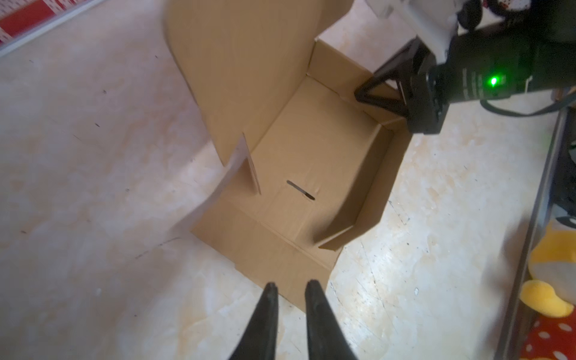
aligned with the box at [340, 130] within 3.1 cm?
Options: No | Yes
No
